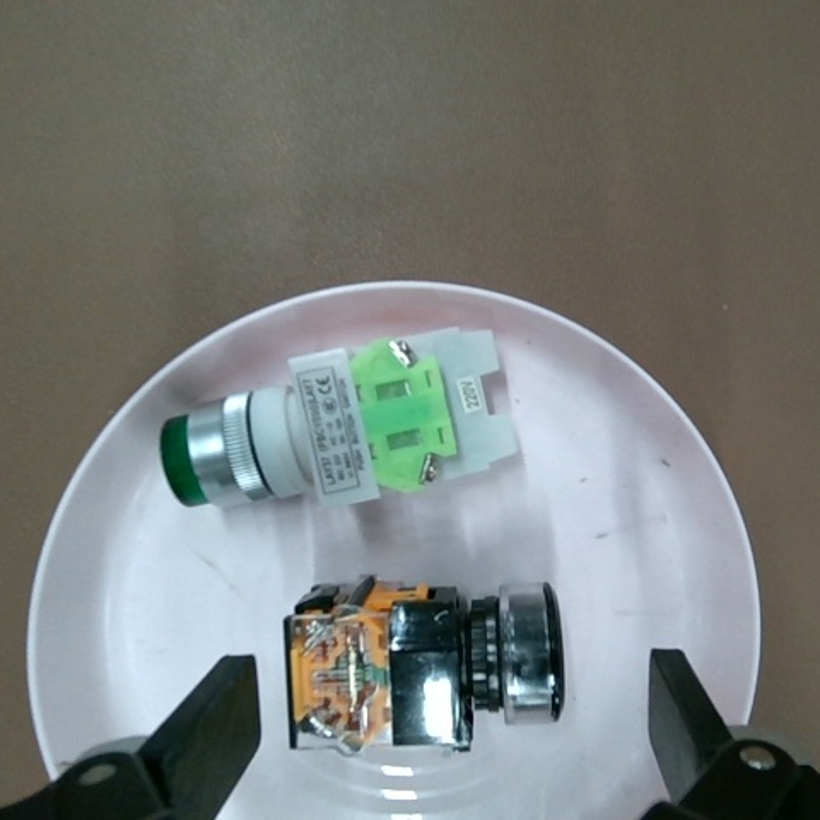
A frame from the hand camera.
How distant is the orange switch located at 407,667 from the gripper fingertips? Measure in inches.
0.5 in
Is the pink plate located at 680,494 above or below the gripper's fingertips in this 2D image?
above
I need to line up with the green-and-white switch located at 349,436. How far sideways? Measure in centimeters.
2.5 cm to the left
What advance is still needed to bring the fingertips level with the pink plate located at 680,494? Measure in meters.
0.024 m
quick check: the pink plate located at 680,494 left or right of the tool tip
right
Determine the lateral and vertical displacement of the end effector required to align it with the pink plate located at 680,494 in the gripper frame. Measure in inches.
2.4 in to the right, 1.5 in up
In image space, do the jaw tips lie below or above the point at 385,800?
above
